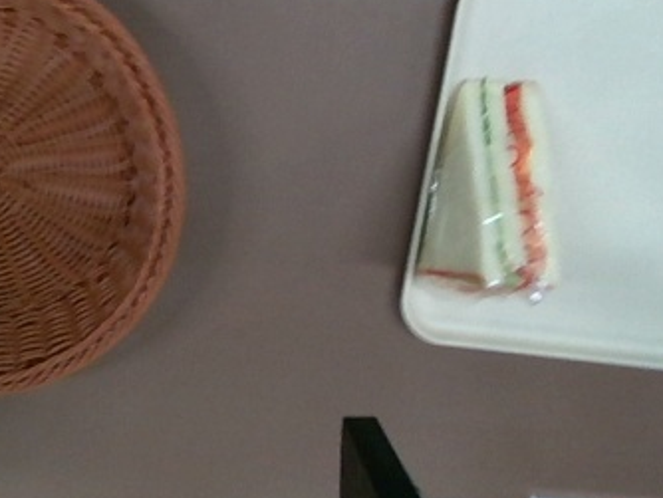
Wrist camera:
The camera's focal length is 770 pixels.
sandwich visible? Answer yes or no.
Yes
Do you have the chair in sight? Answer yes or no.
No
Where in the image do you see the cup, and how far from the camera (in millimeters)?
Not found
